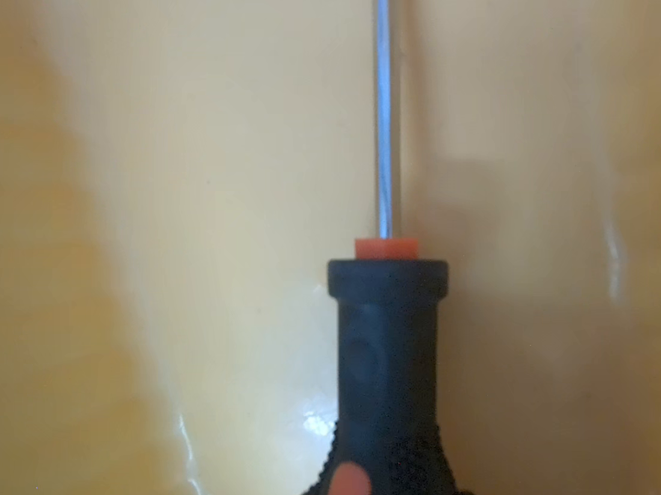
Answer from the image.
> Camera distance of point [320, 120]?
Estimated at 106 mm.
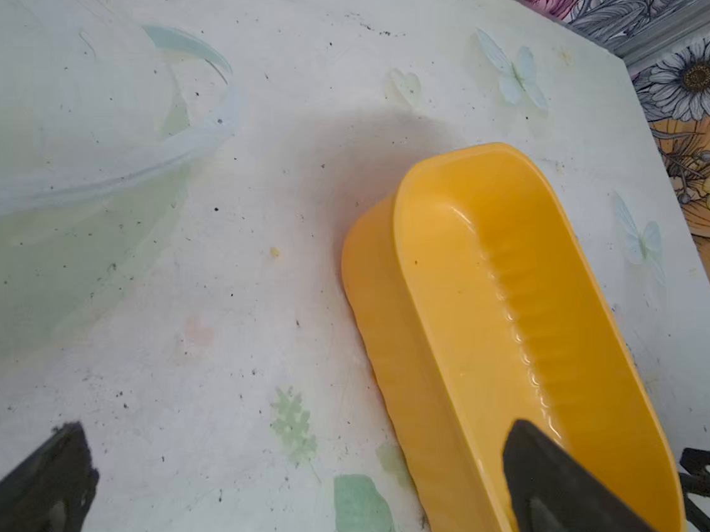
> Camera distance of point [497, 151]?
Estimated at 281 mm.
